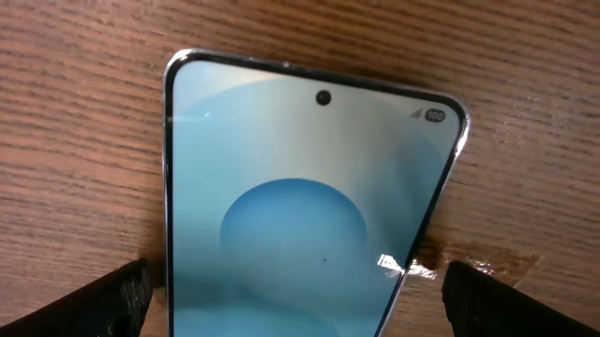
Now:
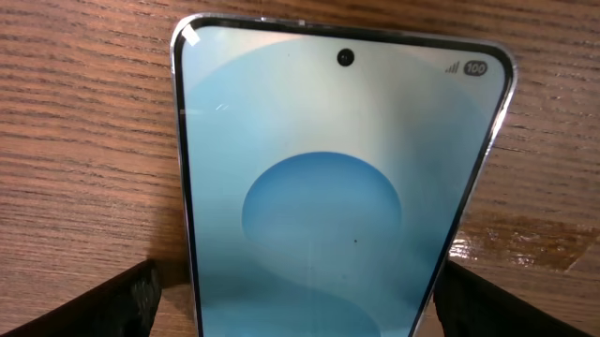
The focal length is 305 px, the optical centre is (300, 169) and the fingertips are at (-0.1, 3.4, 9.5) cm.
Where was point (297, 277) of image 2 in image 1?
[268, 291]
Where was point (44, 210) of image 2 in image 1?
[20, 216]
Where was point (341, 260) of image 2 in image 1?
[310, 276]
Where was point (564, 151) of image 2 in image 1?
[510, 187]
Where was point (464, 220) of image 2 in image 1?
[422, 244]
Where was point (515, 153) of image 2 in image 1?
[468, 186]
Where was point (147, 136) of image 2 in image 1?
[133, 152]
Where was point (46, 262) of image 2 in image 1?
[16, 268]
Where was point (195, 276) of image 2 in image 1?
[170, 283]
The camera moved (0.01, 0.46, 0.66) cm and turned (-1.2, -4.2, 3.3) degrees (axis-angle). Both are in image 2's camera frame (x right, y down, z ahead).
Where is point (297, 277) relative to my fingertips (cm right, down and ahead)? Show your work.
Same point in image 1: (268, 291)
Lens distortion: small
With the camera's turn undone = (268, 291) rotated by (1.2, 4.2, -3.3) degrees = (297, 284)
Parallax in y = 284 − 277 = 7 px, too small to triangulate
Estimated depth ≈ 8.6 cm
Right of the camera = (x − centre x) × depth ÷ focal length = (297 − 300) × 8.6 ÷ 305 = -0.1 cm
Down from the camera = (y − centre y) × depth ÷ focal length = (277 − 169) × 8.6 ÷ 305 = 3.0 cm
Offset = (right, down, depth) − fingertips = (-0.1, 3.0, 8.6) − (-0.1, 3.4, 9.5) = (0.0, -0.4, -0.9) cm
Is that point where the fingertips would close? yes
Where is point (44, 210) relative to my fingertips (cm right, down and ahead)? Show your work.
Same point in image 1: (20, 216)
Lens distortion: small
With the camera's turn undone = (20, 216) rotated by (1.2, 4.2, -3.3) degrees = (62, 221)
Parallax in x = 62 − 44 = 18 px
Pixels from centre = 62 − 300 = -238 px
Depth = (focal length × move right − pixels from centre × move ahead) ÷ parallax = (305 × 0.01 − (-238) × 0.66) ÷ 18 = (3.05 − (-157.08)) ÷ 18 = 160.13 ÷ 18 = 8.9 cm
Right of the camera = (x − centre x) × depth ÷ focal length = (44 − 300) × 8.9 ÷ 305 = -7.5 cm
Down from the camera = (y − centre y) × depth ÷ focal length = (210 − 169) × 8.9 ÷ 305 = 1.2 cm
Offset = (right, down, depth) − fingertips = (-7.5, 1.2, 8.9) − (-0.1, 3.4, 9.5) = (-7.4, -2.2, -0.6) cm
Is that point where the fingertips would close? no
